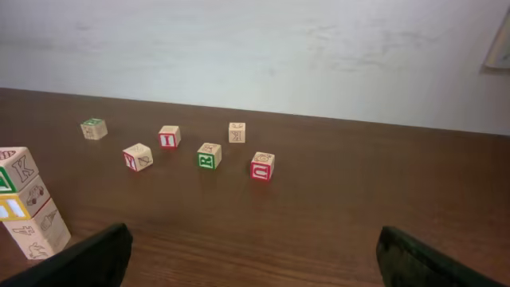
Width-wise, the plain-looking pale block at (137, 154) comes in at four centimetres.
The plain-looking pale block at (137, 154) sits forty centimetres from the camera.
